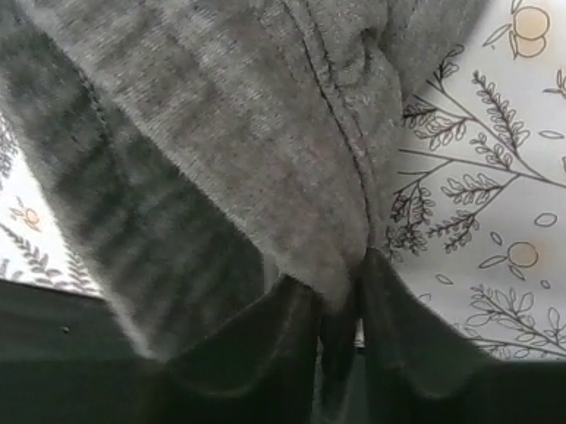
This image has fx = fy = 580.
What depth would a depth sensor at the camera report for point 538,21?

Roughly 14.6 cm.

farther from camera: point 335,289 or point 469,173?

Point 469,173.

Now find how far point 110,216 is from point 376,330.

Roughly 9.5 cm.

